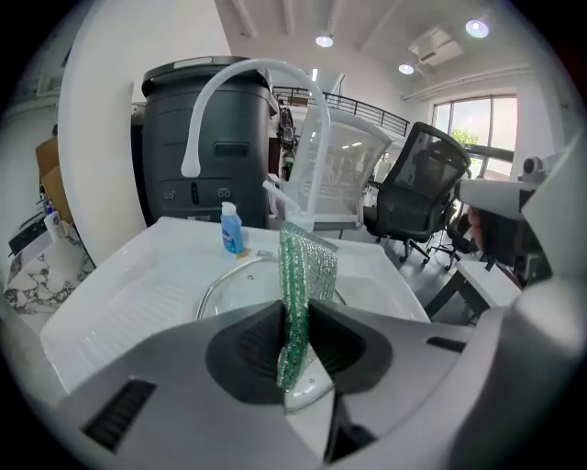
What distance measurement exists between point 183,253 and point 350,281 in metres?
0.407

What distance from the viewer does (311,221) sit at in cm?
25.8

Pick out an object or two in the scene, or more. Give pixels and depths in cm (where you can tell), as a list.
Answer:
- white sink (128,285)
- lid (239,286): 28.3 cm
- white faucet (246,65)
- blue bottle (232,229): 28.2 cm
- dark bin (215,151): 40.6 cm
- black chair (418,192): 57.9 cm

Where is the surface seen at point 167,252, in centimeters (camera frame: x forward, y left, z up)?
(27.6, 31.4, -4.3)

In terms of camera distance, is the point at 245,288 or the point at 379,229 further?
the point at 379,229

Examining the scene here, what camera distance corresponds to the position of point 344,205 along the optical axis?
716 millimetres

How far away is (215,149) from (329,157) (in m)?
0.458

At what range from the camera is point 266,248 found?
1.123ft

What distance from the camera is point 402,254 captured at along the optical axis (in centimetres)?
139.5

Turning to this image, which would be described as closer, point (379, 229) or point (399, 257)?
point (379, 229)

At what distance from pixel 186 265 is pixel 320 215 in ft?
1.840

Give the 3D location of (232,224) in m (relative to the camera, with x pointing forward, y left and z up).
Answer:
(0.276, 0.127, 0.023)

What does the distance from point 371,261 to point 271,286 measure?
27.0 cm

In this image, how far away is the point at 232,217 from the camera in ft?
0.897

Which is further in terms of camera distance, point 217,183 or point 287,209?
point 217,183

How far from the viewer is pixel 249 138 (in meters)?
0.427

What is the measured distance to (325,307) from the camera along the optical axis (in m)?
0.083

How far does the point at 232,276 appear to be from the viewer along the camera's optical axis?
11.15 inches
